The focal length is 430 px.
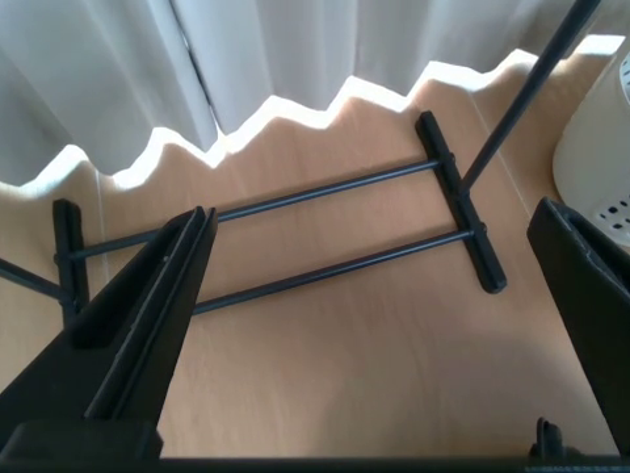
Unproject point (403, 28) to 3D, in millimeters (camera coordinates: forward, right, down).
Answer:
(772, 161, -379)

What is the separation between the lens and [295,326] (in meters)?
0.780

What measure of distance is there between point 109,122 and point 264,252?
1.169 feet

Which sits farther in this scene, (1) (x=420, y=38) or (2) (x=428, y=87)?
(2) (x=428, y=87)

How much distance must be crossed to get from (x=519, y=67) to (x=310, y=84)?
52.8 centimetres

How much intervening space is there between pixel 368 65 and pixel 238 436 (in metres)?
0.741

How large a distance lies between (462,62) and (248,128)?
0.497 m

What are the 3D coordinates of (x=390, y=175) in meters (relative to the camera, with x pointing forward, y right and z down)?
(0.881, 0.155, -0.126)

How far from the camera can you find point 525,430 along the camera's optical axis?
0.702 m

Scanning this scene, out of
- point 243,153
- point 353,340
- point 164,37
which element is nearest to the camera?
point 164,37

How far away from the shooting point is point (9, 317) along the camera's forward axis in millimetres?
798

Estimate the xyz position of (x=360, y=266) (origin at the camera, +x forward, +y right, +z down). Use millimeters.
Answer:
(812, 86, 55)

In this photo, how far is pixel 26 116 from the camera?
0.753 m

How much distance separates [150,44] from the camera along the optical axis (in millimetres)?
626

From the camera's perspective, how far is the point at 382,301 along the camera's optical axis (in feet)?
2.602

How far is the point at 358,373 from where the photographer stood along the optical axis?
745 mm

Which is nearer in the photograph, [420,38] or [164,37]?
[164,37]

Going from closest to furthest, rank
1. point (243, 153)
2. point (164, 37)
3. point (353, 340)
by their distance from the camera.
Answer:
1. point (164, 37)
2. point (353, 340)
3. point (243, 153)

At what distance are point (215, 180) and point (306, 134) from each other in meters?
0.216

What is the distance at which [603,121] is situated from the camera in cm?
67.2

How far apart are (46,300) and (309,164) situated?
1.819ft

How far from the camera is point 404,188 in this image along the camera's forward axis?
0.882 metres

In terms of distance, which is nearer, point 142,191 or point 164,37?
point 164,37
